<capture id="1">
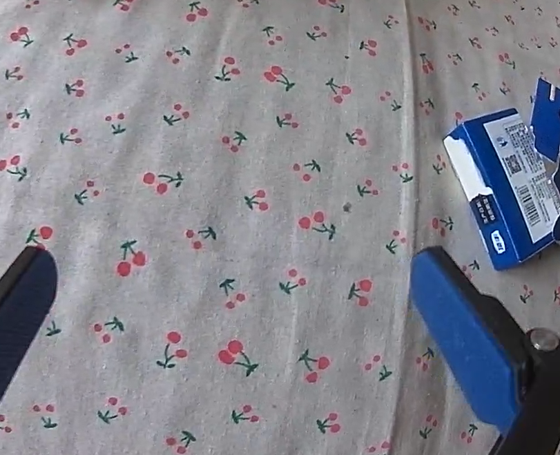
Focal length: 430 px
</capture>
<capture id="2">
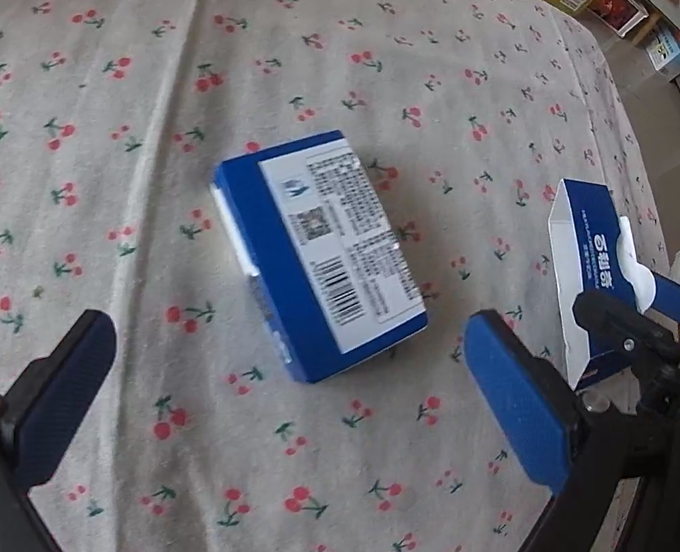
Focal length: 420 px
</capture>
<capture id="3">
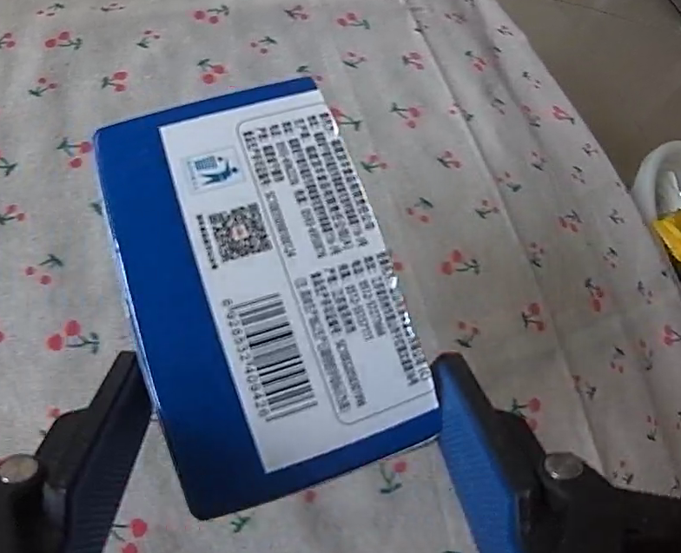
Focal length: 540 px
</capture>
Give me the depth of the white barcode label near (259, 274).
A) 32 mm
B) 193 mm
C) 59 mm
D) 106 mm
D)

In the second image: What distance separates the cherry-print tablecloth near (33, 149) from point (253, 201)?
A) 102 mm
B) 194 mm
A)

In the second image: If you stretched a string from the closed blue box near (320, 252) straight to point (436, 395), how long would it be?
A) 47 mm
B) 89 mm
B)

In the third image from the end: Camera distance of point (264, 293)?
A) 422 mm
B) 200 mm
B)

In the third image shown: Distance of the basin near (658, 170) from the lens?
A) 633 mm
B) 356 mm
B)

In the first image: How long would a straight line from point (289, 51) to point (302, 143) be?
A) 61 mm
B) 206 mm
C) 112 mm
A)

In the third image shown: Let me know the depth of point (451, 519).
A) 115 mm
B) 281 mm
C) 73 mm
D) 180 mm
D)

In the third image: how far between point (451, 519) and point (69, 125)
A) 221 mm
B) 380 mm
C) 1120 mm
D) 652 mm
A)

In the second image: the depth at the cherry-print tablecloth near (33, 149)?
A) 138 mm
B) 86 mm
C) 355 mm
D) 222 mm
A)

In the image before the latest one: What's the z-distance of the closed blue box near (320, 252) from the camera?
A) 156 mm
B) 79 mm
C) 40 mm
A)

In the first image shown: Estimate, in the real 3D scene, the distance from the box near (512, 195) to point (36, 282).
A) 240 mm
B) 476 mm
A)

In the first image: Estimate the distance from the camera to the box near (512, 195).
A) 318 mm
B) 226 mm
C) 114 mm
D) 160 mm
B)

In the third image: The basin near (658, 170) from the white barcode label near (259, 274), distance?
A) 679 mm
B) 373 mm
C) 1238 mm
B)

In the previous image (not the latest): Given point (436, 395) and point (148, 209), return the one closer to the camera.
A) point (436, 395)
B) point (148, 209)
B)

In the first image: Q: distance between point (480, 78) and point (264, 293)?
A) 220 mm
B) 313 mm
A)

